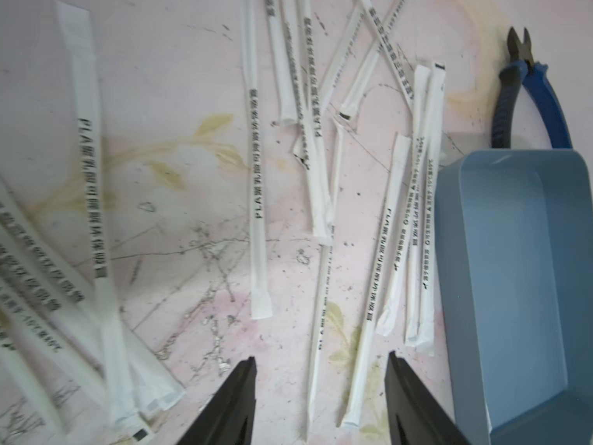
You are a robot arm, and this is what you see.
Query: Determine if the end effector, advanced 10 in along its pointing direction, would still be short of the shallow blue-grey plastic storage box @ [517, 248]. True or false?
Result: False.
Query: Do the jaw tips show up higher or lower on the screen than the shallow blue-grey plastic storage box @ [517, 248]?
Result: In the picture, the jaw tips appear lower than the shallow blue-grey plastic storage box @ [517, 248].
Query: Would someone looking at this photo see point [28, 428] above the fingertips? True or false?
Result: False.
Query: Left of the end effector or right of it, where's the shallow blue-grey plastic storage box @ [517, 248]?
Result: Right, as far as I can tell.
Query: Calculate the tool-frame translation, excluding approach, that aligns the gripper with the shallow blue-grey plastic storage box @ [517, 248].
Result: Shift 8.4 in right and 2.3 in down.
